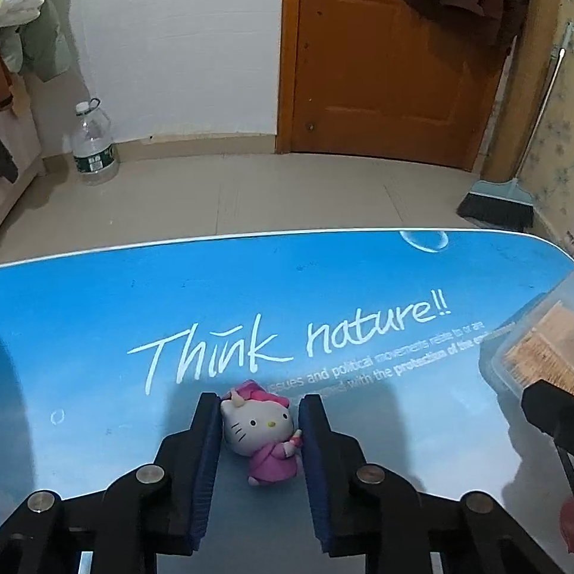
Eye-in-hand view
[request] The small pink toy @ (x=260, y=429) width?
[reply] 2.2cm.
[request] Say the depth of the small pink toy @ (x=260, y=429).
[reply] 10.9cm.
